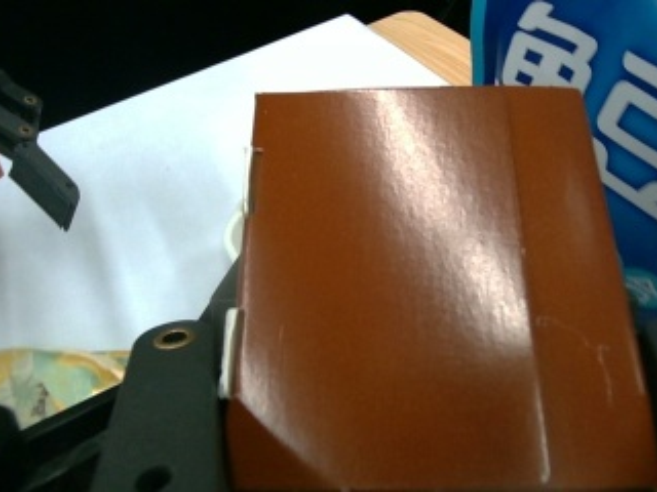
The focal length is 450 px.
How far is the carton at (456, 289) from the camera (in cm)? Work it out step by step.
Actual size ≈ 6.5 cm
Edges: (239, 289), (623, 289)
Size in pixels = 623 - 239 = 384 px
Depth = focal length * actual size / size in pixels = 450 * 6.5 / 384 = 7.6 cm
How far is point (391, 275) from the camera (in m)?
0.075
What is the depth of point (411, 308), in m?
0.073
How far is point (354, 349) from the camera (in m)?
0.070
